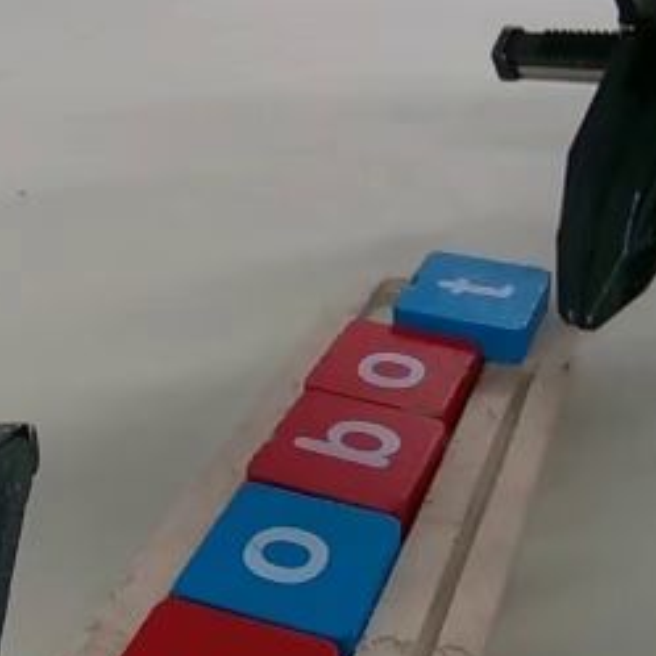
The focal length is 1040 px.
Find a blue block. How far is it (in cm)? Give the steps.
Location: (301, 562)
Opposite edges: (211, 530), (380, 590)
Size in pixels = sqrt((380 - 211)^2 + (590 - 530)^2) = 179 px
True size ≈ 3.0 cm
Depth = focal length * true size / size in pixels = 1040 * 3.0 / 179 = 17.4 cm
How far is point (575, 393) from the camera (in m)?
0.230
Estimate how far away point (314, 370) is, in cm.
21.5
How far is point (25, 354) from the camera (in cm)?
23.9
